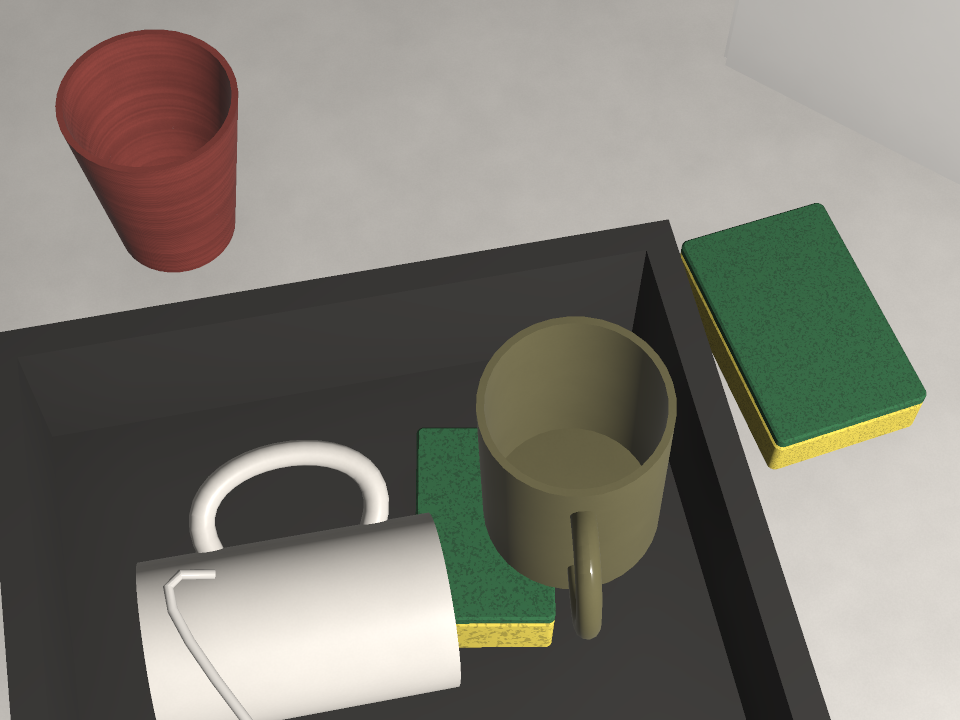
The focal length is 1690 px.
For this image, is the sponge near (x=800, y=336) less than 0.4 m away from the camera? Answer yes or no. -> no
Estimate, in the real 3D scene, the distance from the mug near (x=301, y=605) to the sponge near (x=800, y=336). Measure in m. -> Around 0.28 m.
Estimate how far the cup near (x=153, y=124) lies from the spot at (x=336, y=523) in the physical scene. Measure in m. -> About 0.22 m.
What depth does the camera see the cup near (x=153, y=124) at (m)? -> Roughly 0.81 m from the viewpoint.
